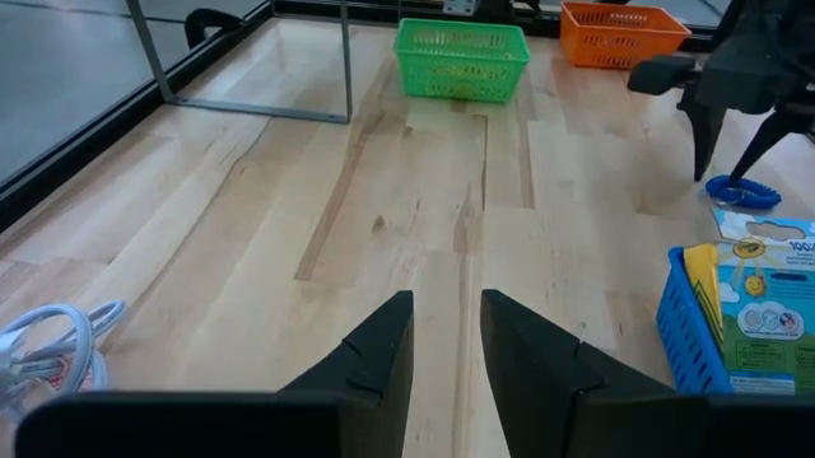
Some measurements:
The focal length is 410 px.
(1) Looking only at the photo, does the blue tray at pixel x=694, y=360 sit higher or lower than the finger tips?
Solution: lower
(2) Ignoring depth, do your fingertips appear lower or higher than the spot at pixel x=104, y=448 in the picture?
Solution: higher
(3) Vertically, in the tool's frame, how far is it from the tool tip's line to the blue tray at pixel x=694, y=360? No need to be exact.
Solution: 81 millimeters down
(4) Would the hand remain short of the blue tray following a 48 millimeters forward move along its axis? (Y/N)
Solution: Y
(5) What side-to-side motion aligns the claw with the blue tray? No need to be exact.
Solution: 138 millimeters to the right
